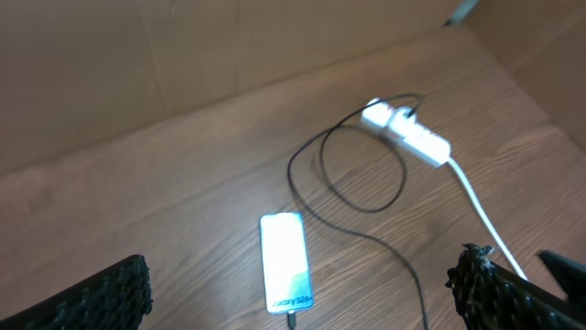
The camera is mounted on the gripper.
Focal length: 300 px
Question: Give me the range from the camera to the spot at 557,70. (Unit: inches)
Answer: Maybe 29.7 in.

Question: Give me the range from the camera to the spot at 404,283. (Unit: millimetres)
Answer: I'd say 533 mm.

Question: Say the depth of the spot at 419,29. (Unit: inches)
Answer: Somewhere near 32.5 in.

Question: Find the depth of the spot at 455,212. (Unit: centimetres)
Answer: About 61.5 cm from the camera.

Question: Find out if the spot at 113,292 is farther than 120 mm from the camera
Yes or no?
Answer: No.

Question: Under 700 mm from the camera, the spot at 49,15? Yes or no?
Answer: Yes.

